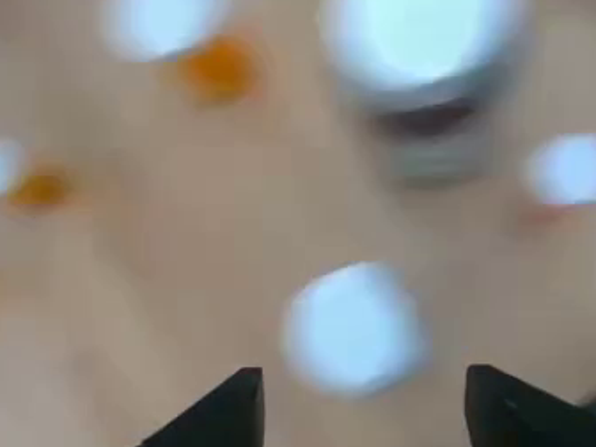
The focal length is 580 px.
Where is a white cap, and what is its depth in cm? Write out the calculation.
Pixel: (352, 330)
Edges: (328, 275), (376, 390)
Size in pixels = √((376 − 328)² + (390 − 275)²) = 125 px
Physical size ≈ 4.6 cm
Depth = focal length × physical size / size in pixels = 580 × 4.6 / 125 = 21.3 cm
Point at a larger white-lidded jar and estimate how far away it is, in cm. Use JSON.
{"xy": [423, 32], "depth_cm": 17.3}
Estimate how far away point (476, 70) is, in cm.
17.8
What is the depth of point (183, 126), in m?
0.478
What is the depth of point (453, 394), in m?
0.414
